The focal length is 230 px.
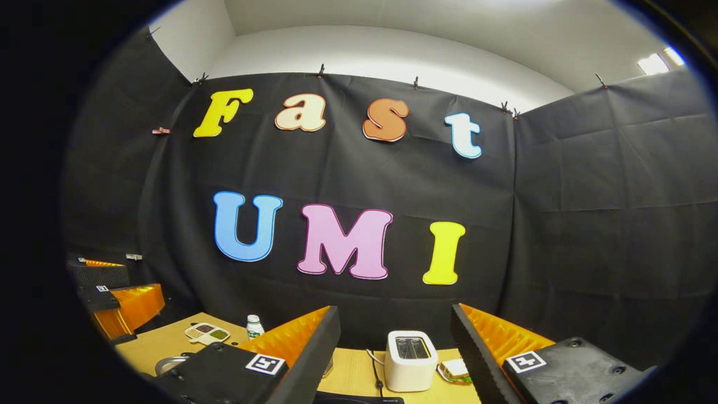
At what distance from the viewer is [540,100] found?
4.707 feet

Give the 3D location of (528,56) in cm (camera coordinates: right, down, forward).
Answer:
(169.7, -182.4, 140.0)

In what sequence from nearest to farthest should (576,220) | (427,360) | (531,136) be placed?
(427,360) → (576,220) → (531,136)

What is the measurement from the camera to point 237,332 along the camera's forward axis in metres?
0.709

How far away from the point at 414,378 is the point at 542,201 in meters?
0.999

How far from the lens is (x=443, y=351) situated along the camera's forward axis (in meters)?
0.655

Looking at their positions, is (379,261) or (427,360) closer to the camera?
(427,360)

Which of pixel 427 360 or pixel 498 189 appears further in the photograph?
pixel 498 189

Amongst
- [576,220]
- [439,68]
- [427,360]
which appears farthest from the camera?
[439,68]

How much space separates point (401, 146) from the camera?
0.998 metres

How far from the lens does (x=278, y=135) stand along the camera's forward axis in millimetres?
967

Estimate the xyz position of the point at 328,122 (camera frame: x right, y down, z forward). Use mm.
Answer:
(-154, -420, 996)

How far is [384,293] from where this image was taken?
34.26 inches

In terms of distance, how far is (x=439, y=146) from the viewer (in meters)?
1.005

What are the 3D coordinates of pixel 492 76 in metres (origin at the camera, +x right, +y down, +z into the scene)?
(1.089, -1.252, 1.416)

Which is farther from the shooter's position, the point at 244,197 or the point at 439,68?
the point at 439,68

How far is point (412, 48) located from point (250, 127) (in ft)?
4.675

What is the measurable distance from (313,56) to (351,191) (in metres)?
1.224

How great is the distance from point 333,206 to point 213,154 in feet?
2.240

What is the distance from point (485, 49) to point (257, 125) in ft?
7.649

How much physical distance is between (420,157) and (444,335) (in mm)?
947

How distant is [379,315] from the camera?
85.0 centimetres

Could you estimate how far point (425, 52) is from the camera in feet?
4.608
